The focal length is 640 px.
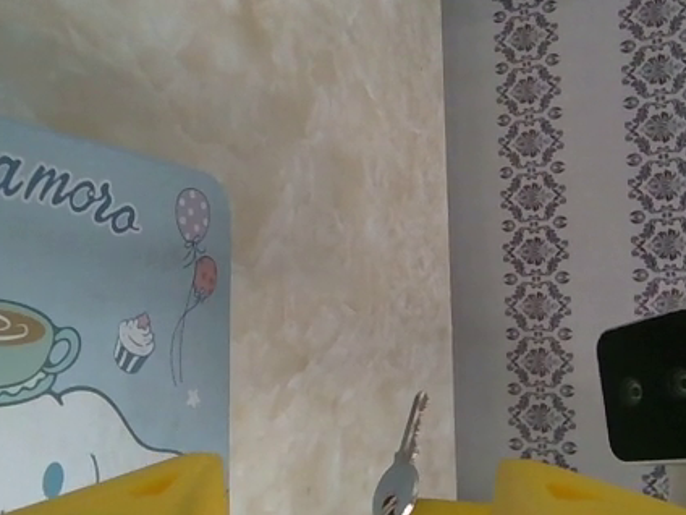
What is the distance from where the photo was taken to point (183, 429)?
0.622 ft

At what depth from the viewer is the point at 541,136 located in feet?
2.28

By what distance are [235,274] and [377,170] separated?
0.661 ft

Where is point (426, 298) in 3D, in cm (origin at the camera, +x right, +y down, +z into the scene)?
(7.7, 3.8, 58.8)

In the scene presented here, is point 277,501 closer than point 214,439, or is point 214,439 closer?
point 214,439

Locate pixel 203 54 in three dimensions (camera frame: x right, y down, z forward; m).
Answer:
(-0.071, -0.103, 0.323)

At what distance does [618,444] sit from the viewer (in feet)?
0.61

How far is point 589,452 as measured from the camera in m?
0.65

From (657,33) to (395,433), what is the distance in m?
0.48

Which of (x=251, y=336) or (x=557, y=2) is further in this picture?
(x=557, y=2)

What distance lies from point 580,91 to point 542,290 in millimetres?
218

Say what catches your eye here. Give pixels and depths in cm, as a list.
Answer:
- patterned wall (657,104): 64.1 cm

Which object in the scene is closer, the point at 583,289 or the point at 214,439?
the point at 214,439

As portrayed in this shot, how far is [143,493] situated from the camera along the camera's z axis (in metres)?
0.08

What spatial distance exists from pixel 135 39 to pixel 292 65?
13.4 cm

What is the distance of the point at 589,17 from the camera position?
676mm

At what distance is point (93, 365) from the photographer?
162mm

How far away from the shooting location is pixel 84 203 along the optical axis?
0.528 feet
